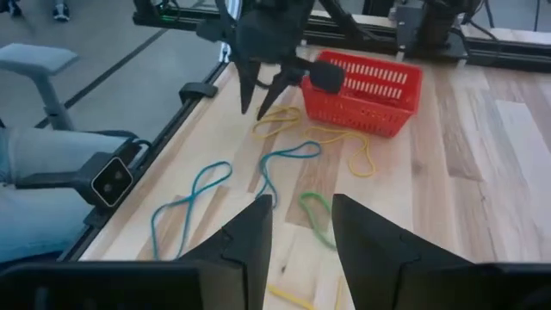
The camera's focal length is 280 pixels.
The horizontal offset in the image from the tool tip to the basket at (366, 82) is 5 in to the right.
